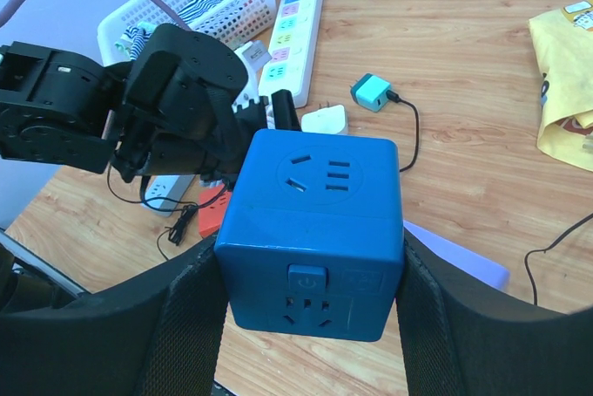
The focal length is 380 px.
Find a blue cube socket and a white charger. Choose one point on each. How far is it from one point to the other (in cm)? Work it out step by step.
Blue cube socket: pixel (309, 247), depth ~ 11.0 cm
White charger: pixel (325, 121), depth ~ 52.5 cm
Offset in the image plane ~ 10.6 cm
Depth offset = 52.5 - 11.0 = 41.5 cm
Total distance = sqrt(offset in the image plane**2 + depth offset**2) = sqrt(10.6**2 + 41.5**2) = 42.8 cm
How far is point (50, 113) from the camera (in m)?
0.24
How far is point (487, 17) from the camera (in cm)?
55.0
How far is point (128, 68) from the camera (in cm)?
30.5
